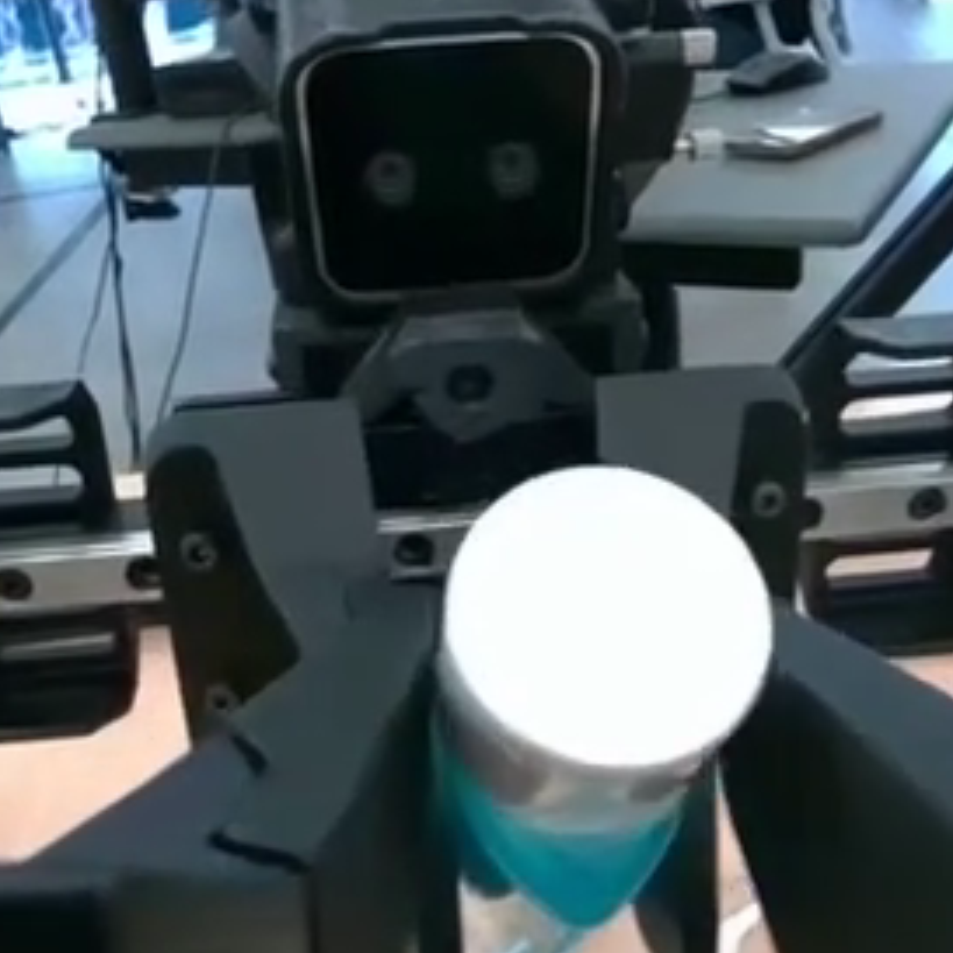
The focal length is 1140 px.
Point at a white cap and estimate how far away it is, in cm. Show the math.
Location: (609, 619)
Opposite edges: (445, 619), (769, 619)
Size in pixels = 769 - 445 = 324 px
Actual size ~ 2.2 cm
Distance from the camera = focal length * actual size / size in pixels = 1140 * 2.2 / 324 = 7.7 cm
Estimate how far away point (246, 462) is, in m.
0.147
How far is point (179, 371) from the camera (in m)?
3.188
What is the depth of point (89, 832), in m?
0.063
